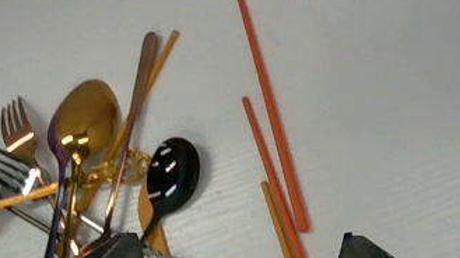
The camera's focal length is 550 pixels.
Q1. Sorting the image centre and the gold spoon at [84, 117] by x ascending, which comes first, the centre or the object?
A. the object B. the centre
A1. A. the object

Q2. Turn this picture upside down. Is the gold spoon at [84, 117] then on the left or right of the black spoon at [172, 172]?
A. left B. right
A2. B. right

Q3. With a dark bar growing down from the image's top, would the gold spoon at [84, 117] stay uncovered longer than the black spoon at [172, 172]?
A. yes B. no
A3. B. no

